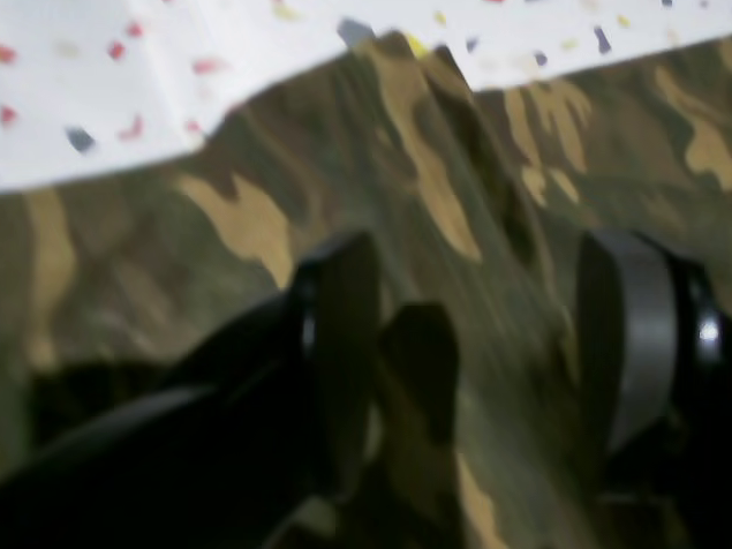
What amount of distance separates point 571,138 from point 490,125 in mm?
35

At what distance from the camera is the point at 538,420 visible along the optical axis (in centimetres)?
19.5

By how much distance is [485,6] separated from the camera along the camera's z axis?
0.266m

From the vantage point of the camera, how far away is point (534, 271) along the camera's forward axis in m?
0.208

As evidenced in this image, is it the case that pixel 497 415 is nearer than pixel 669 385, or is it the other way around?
pixel 669 385

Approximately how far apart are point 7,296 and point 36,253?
14 mm

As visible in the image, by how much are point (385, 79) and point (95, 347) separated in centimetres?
12.9

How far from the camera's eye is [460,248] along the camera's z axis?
21.1 centimetres

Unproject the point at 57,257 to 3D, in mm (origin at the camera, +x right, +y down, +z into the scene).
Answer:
(-87, -4, 204)

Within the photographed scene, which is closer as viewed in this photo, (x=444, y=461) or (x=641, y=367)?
(x=641, y=367)

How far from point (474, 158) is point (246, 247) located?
0.276 ft

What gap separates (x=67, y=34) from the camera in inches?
8.77

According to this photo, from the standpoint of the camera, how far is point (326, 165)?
0.726 ft

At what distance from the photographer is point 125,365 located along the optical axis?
0.196m

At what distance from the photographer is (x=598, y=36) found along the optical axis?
0.872 ft

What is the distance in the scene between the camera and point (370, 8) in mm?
254

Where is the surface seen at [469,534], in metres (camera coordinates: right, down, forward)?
(0.031, 0.080, 0.185)

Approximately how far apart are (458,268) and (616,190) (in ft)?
0.221

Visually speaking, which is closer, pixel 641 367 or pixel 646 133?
pixel 641 367

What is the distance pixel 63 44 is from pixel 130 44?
0.061 ft

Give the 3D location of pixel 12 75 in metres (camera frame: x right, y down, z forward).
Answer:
(-0.103, -0.059, 0.218)
